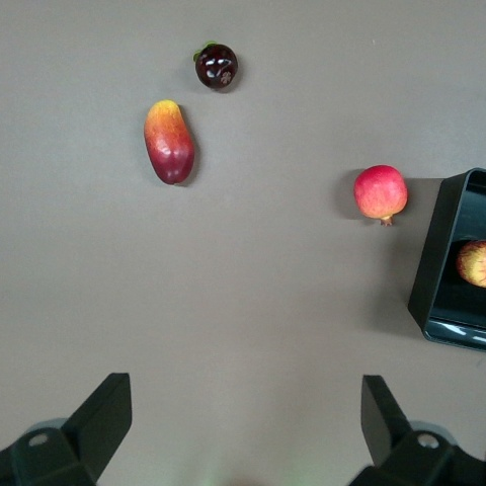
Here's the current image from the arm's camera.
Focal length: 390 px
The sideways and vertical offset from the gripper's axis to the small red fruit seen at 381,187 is 0.163 m right and 0.111 m up.
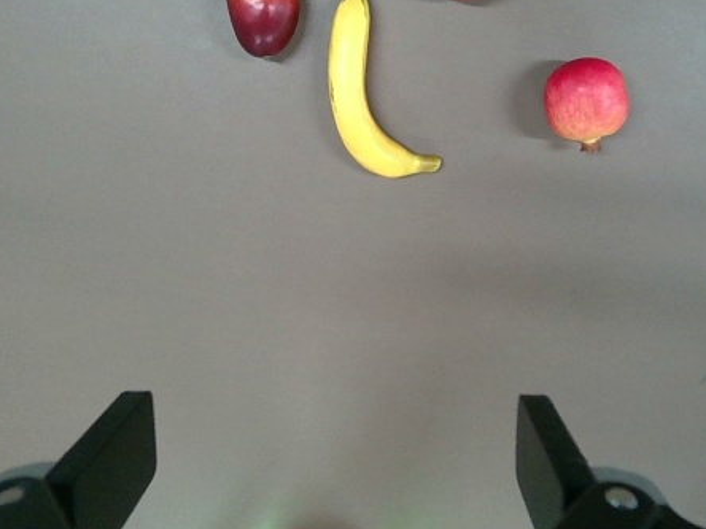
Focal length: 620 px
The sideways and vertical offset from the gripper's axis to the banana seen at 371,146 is 0.007 m right and 0.070 m up.
